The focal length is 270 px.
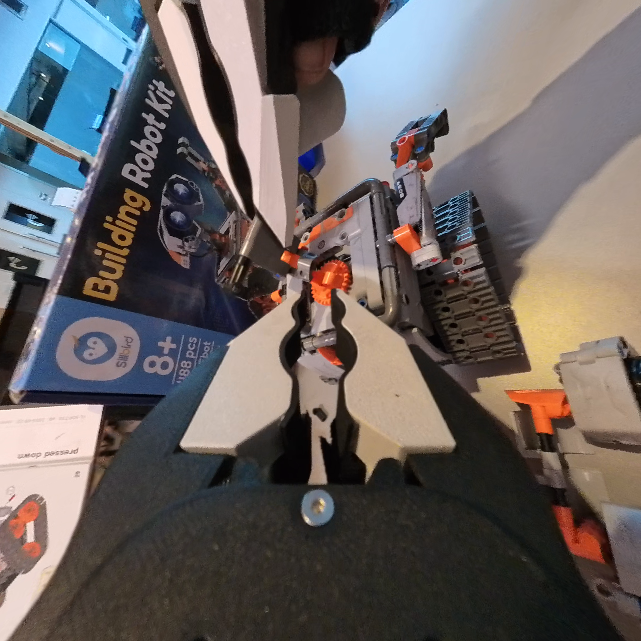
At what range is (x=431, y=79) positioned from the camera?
0.970 ft

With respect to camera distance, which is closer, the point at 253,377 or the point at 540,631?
the point at 540,631

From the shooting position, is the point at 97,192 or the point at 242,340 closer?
the point at 242,340

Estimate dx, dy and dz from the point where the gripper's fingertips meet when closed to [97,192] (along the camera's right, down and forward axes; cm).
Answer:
(-16.0, -7.6, 4.1)

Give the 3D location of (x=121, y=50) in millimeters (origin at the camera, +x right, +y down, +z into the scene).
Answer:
(-3584, -4867, 4849)

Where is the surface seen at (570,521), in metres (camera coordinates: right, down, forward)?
(0.122, 0.098, 0.131)

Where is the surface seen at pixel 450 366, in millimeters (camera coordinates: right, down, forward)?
(103, 36, 214)

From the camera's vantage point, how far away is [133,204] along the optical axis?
0.208 meters

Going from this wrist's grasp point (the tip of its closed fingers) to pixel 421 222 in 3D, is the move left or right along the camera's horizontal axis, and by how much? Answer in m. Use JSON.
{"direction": "right", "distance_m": 0.053}

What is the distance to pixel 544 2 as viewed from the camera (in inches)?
9.15

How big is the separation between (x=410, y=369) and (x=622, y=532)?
13.6 cm

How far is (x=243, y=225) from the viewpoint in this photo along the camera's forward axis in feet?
0.938

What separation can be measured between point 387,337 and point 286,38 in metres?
0.104

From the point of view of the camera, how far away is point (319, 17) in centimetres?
9.0

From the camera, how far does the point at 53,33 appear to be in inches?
173.53

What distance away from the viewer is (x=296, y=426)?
0.973ft

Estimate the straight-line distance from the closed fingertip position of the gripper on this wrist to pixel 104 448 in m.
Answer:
0.257

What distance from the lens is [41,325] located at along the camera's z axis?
16.6 centimetres

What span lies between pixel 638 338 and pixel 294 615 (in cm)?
21.8

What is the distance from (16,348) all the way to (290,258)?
3.860ft

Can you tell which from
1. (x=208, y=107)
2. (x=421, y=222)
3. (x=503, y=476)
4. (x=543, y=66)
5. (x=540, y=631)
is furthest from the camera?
(x=543, y=66)

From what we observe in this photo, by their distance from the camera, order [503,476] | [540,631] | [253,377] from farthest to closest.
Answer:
[253,377] > [503,476] > [540,631]

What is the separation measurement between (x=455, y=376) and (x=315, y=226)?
0.155 metres

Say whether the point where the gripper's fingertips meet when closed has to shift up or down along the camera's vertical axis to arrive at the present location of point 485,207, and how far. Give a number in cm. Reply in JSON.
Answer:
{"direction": "up", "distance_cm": 7.9}

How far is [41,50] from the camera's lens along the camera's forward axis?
4358 mm

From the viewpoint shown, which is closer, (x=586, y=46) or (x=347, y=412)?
(x=347, y=412)

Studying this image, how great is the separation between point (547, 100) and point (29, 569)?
0.501 meters
